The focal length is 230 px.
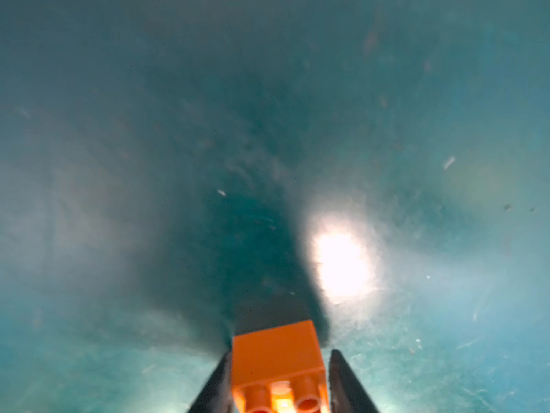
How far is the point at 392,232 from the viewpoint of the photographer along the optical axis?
0.246ft

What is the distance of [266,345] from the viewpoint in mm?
83

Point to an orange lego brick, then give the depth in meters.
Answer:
(276, 343), 0.083 meters

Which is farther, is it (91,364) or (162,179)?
(91,364)

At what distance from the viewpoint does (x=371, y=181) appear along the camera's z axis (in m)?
0.07

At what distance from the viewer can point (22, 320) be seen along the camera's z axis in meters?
0.08

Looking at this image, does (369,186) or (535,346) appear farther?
(535,346)

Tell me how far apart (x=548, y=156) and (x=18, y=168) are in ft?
0.48

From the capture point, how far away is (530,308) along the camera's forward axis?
0.10 m

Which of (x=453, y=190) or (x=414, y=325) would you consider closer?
(x=453, y=190)

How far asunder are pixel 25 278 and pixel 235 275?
0.205 feet

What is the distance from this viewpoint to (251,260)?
7.5cm

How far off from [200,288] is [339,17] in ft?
0.26

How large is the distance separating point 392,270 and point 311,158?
0.05m

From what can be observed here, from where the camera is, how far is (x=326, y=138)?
61 millimetres

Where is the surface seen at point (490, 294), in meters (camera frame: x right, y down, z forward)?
(0.091, 0.034, 0.092)

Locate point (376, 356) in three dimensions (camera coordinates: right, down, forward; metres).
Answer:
(0.048, 0.066, 0.103)

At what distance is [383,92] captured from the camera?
2.27 inches
